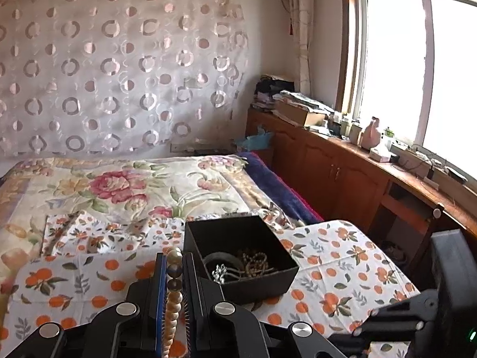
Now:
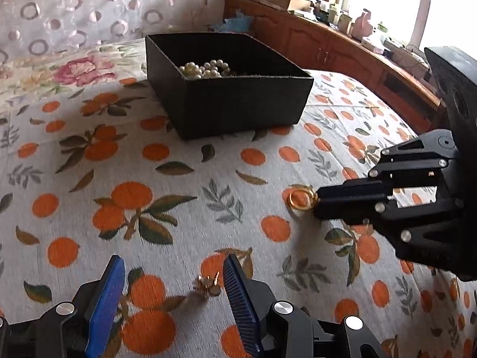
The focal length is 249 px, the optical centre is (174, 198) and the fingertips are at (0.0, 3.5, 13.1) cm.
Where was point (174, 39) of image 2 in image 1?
[204, 225]
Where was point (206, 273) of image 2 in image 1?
out of view
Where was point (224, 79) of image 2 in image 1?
[237, 282]
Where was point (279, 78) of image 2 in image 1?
[273, 274]
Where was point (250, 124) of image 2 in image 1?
[251, 299]
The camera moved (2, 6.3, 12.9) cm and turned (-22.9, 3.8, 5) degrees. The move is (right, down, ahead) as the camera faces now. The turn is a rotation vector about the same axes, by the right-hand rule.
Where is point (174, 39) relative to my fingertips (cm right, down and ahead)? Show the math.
Same point in image 1: (204, 225)
Lens distortion: too large to triangulate
Depth by eye: about 23.6 cm
Right of the camera: about 0.0 cm
Down from the camera: about -17.7 cm
Offset = (right, down, depth) - fingertips = (0.0, -17.7, 23.6) - (0.0, 3.5, 13.1) = (0.0, -21.2, 10.5) cm
Would the fingertips close on that exact spot? no
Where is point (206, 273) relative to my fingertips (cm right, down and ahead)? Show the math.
Same point in image 1: out of view, so can't triangulate
Depth by eye: about 13.6 cm
Right of the camera = (x - centre x) * depth / focal length = (206 - 174) * 13.6 / 249 = 1.7 cm
Down from the camera = (y - centre y) * depth / focal length = (273 - 198) * 13.6 / 249 = 4.1 cm
Offset = (right, down, depth) - fingertips = (1.7, 4.1, 13.6) - (0.0, 3.5, 13.1) = (1.7, 0.6, 0.5) cm
Would the fingertips close on that exact spot? yes
